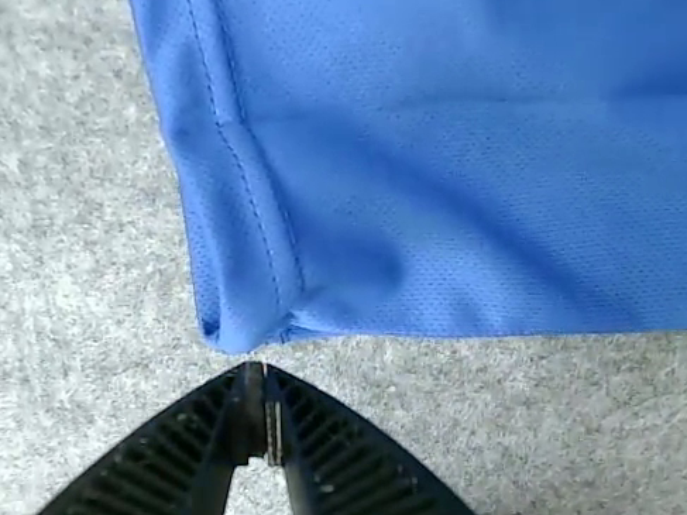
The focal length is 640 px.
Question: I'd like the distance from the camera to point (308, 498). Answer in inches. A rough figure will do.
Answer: It's roughly 4 in from the lens.

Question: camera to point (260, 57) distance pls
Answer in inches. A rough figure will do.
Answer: I'd estimate 6 in.

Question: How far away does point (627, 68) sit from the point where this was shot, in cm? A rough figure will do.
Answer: Roughly 16 cm from the viewpoint.

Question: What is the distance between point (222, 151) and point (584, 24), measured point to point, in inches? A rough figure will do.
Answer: That's roughly 3 in.

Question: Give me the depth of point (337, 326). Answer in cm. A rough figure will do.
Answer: Looks like 15 cm.

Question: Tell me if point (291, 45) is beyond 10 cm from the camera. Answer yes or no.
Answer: yes

